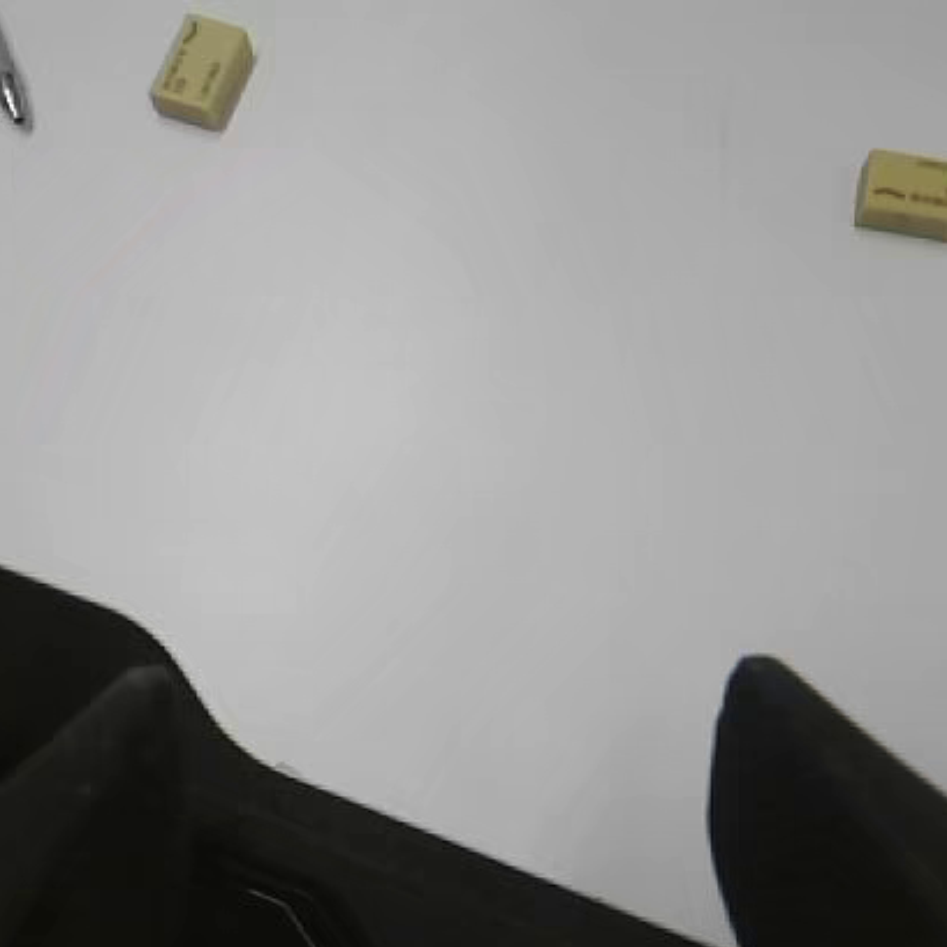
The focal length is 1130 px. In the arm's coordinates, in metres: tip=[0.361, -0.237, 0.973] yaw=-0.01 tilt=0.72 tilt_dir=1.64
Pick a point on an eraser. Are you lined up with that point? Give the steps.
Eraser: at (211, 59)
Spot straight below the gripper: (486, 811)
Offset right in the picture ≈ -0.083 m
Offset up in the picture ≈ 0.231 m
Picture right, in the arm's axes = (cos(yaw), sin(yaw)) = (cos(-0.01), sin(-0.01)) = (1.000, -0.010)
Picture up, in the arm's axes = (-sin(yaw), cos(yaw)) = (0.010, 1.000)
Move = offset right × picture right + offset up × picture up = -0.083 × (1.000, -0.010) + 0.231 × (0.010, 1.000) = (-0.081, 0.232) m
Goal = tip + move = (0.361, -0.237) + (-0.081, 0.232) = (0.280, -0.005) m
Length of the move = √((-0.081)² + 0.232²) = 0.246 m
Lined up (within 0.02 m)? 0.246 ≥ 0.02, so no
